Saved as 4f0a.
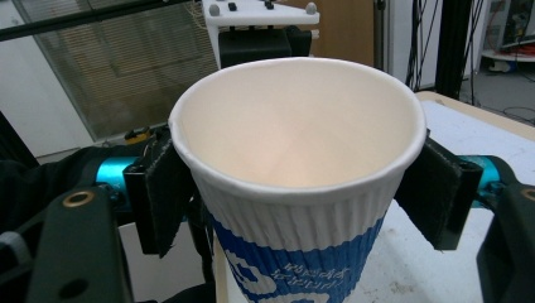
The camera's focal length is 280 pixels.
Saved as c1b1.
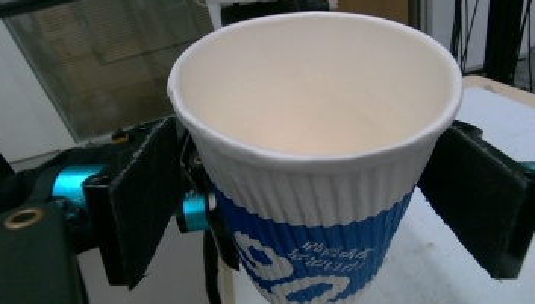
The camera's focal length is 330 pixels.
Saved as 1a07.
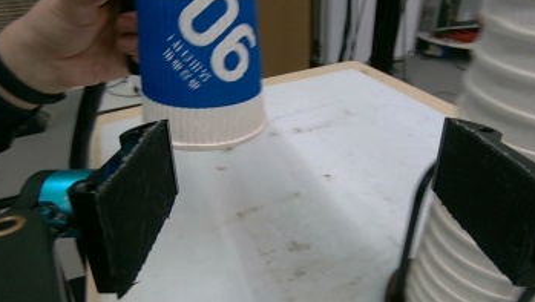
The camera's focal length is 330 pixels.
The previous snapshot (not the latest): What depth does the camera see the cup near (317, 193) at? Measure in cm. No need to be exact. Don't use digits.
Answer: Seven centimetres.
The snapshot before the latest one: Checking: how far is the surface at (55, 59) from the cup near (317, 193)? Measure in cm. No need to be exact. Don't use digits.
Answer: Two hundred sixty-nine centimetres.
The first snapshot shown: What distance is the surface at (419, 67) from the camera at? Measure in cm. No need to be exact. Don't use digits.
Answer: One hundred thirty-three centimetres.
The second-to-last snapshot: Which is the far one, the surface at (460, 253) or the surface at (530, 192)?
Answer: The surface at (460, 253).
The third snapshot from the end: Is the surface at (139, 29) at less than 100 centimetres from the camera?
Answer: No.
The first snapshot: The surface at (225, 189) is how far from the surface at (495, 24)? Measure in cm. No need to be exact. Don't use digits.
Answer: Three hundred fifty-five centimetres.
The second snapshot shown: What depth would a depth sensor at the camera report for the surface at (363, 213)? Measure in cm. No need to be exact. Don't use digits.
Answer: Seven centimetres.
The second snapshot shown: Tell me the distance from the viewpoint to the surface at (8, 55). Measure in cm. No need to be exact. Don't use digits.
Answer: Two hundred fifteen centimetres.
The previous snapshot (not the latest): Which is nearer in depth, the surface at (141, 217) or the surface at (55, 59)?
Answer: The surface at (141, 217).
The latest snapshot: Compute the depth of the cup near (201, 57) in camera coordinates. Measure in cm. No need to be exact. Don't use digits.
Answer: Sixteen centimetres.
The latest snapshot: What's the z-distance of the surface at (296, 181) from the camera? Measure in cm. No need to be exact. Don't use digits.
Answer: Forty centimetres.
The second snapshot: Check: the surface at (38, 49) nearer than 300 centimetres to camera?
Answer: Yes.
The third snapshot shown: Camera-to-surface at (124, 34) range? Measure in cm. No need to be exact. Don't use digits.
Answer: Twenty-six centimetres.
